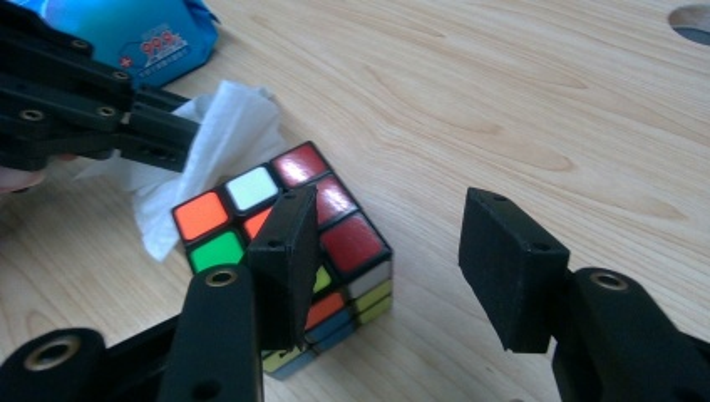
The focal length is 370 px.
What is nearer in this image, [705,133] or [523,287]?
[523,287]

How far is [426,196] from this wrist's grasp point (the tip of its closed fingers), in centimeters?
7.8

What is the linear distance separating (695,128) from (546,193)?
0.096 m

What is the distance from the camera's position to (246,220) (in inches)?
3.89

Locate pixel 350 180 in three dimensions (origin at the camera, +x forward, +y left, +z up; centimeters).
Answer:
(19.4, 0.2, 1.1)

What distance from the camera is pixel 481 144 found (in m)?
0.200

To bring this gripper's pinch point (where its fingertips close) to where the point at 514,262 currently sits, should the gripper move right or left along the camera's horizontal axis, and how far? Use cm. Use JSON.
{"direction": "right", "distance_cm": 2.4}

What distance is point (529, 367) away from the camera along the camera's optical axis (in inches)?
5.45

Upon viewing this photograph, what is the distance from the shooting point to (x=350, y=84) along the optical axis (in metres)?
0.236

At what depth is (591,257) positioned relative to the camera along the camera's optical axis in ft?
0.526

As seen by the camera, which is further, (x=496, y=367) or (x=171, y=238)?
(x=171, y=238)

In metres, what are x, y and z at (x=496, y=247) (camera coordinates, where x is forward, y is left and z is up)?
(0.084, -0.033, -0.011)

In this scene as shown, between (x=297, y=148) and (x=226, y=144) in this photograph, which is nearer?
(x=297, y=148)

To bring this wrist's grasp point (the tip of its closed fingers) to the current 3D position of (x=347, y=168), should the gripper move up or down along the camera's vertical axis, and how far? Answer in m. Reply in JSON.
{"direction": "up", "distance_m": 0.024}

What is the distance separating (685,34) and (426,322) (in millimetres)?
263

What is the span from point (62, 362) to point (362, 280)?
0.065 metres

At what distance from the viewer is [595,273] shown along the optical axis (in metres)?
0.069

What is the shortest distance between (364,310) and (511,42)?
8.37 inches

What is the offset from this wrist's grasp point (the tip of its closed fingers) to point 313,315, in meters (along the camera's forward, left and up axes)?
(-0.014, 0.020, -0.025)

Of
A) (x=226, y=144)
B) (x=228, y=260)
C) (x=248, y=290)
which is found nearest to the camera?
(x=248, y=290)

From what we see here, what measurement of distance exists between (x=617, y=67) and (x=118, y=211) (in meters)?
0.306

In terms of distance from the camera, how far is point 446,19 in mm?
269

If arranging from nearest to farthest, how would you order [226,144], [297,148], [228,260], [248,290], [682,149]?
[248,290]
[228,260]
[297,148]
[226,144]
[682,149]

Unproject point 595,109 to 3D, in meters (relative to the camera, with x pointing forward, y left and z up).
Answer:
(0.207, -0.138, 0.052)

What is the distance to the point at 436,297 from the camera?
156 mm

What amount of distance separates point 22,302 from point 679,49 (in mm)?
393

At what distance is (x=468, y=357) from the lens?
14.2 centimetres
